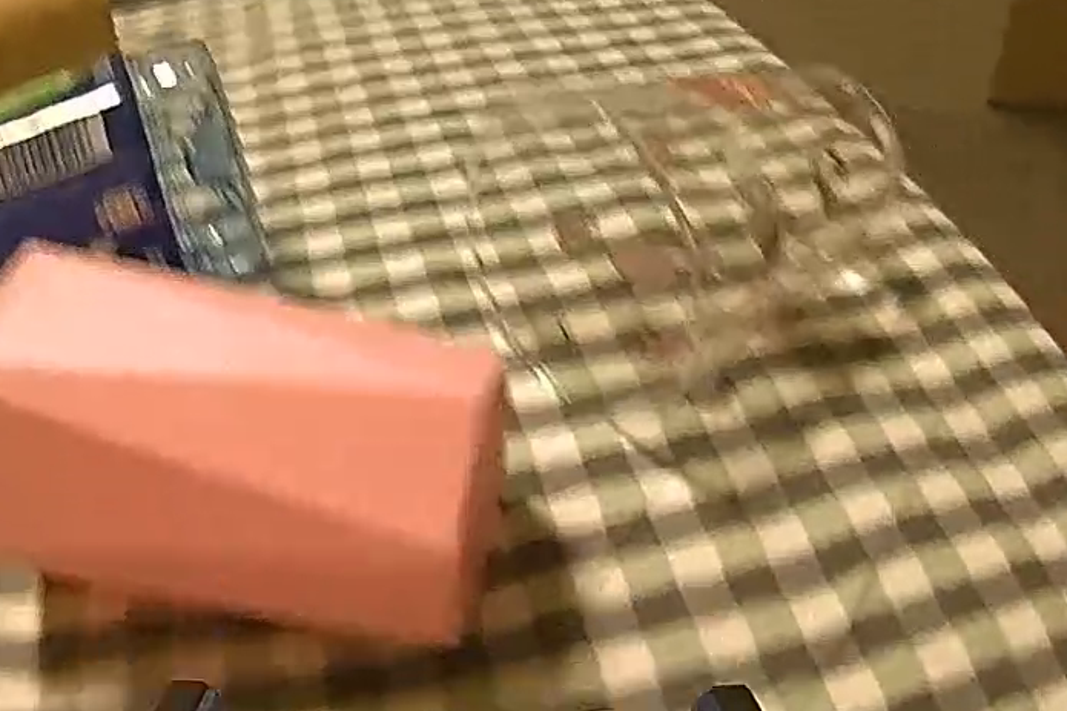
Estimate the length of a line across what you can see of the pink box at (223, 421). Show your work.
Real size ≈ 5.6 cm
Edge pixels: (182, 604), (253, 291)
Size in the image = √((253 - 182)² + (604 - 291)²) = 321 px
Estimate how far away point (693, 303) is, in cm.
23.6
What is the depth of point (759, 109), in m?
0.187
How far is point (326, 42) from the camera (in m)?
0.359
